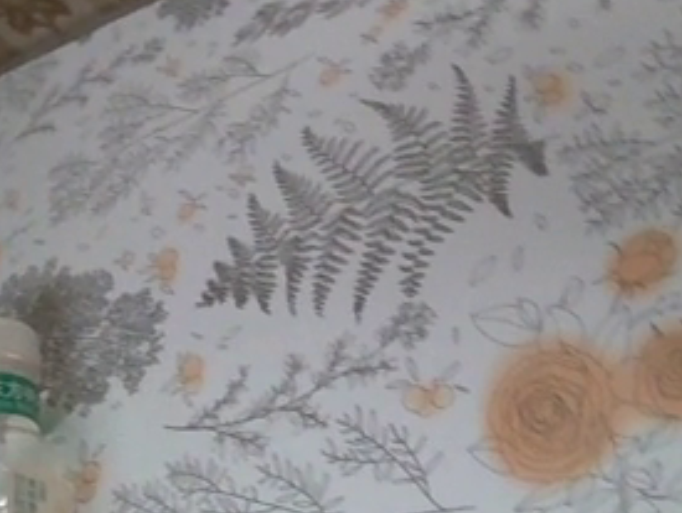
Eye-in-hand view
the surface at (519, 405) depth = 31 centimeters
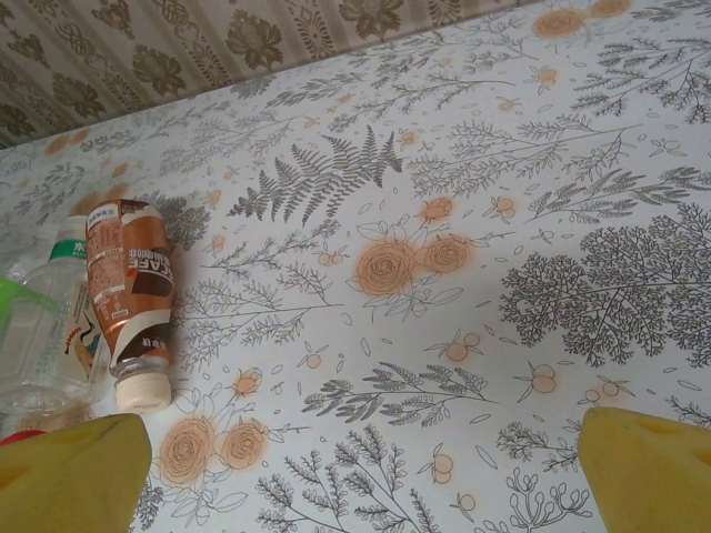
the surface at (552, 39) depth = 36 centimeters
